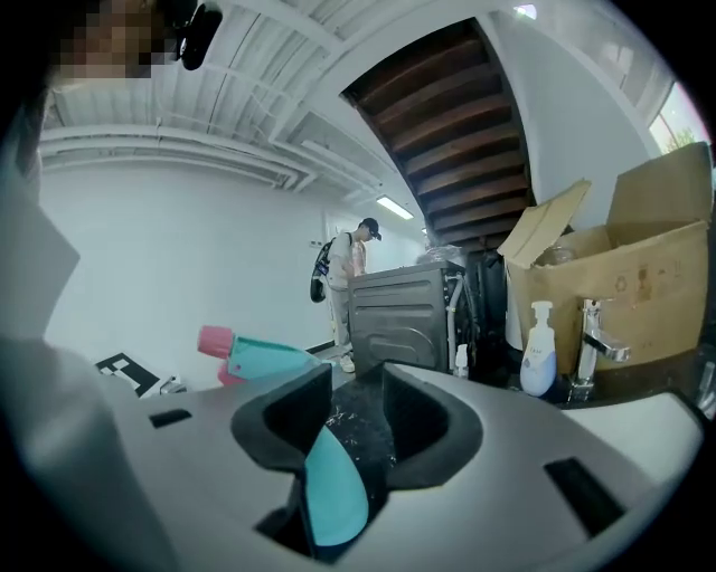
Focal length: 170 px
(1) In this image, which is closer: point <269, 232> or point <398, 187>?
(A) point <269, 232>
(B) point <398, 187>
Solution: A
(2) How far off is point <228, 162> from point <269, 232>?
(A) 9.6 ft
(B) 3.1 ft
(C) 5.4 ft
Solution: B
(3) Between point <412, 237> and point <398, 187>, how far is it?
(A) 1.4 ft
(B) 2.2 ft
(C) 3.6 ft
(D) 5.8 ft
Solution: D
